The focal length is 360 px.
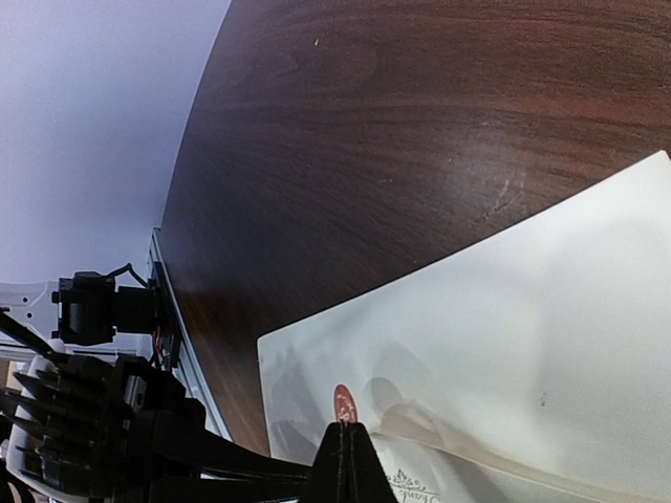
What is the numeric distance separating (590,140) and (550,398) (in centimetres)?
7.3

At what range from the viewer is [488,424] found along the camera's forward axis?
95 mm

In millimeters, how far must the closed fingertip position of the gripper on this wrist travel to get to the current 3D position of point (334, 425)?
10

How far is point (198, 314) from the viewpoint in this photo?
32.6 cm

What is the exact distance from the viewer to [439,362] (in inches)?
4.46

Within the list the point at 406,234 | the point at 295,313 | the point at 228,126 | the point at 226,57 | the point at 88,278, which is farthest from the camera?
the point at 226,57

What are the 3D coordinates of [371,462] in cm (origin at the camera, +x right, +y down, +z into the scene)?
(0.7, 4.8, 7.0)

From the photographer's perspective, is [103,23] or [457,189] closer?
[457,189]

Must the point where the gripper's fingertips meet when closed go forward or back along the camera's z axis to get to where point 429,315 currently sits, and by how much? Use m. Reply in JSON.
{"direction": "forward", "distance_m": 0.027}

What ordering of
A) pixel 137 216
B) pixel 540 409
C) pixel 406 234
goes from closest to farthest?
pixel 540 409
pixel 406 234
pixel 137 216

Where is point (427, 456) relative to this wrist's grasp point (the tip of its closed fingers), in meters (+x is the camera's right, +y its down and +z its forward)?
(0.029, 0.019, 0.018)

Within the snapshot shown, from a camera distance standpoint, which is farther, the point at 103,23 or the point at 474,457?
the point at 103,23

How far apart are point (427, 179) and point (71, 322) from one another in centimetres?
41.5

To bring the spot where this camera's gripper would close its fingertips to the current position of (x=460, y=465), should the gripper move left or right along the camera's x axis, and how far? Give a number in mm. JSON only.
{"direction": "right", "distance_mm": 38}

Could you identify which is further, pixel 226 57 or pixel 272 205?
pixel 226 57

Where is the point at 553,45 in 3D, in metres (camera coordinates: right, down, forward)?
(0.069, -0.067, 0.088)

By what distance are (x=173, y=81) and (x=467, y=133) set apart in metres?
0.545

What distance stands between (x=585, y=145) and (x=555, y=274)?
0.038 meters

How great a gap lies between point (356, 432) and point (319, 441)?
8.9cm

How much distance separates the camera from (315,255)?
0.178 m

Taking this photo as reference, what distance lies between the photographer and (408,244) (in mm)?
131

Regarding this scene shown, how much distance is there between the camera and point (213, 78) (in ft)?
1.363

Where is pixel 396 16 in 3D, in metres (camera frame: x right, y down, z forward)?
(0.028, -0.116, 0.150)

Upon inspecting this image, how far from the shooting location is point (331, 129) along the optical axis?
0.594 feet

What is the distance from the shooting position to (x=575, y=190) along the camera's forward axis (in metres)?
0.084

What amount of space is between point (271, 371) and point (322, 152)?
5.04 inches

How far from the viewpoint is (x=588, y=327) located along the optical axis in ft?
0.252
